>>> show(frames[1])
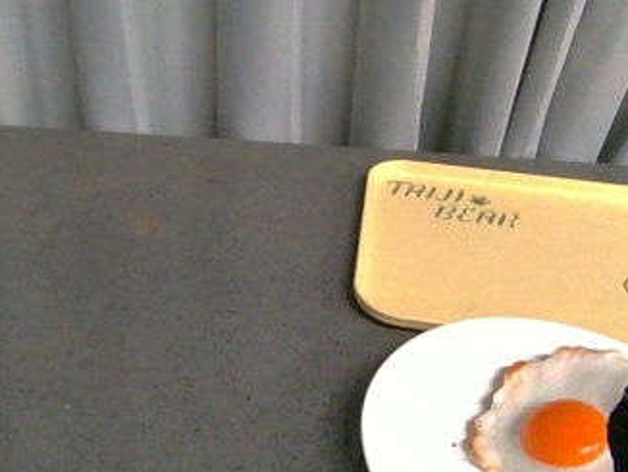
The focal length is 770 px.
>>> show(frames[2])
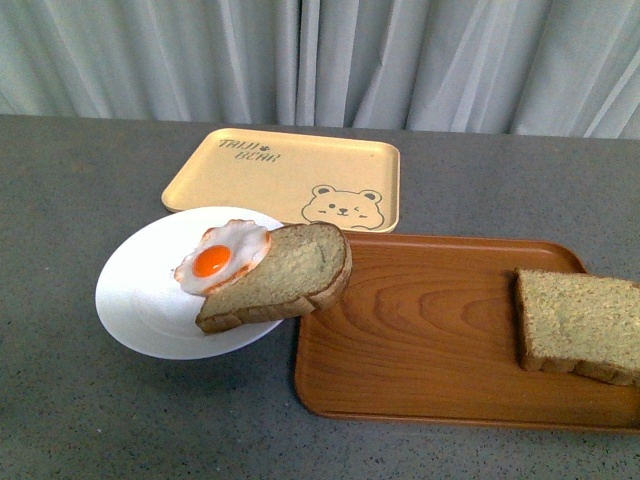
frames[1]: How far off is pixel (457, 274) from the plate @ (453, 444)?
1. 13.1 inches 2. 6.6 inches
2
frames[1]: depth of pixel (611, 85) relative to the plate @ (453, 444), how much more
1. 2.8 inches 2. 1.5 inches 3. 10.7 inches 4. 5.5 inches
3
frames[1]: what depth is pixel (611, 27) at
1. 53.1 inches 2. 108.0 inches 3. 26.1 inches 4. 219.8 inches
3
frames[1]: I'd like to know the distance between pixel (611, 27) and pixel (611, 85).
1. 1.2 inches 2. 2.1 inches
2
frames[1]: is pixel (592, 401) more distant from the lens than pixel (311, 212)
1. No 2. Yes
1
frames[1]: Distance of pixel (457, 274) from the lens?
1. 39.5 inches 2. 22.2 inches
2
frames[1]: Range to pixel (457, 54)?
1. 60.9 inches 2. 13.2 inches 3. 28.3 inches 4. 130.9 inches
3
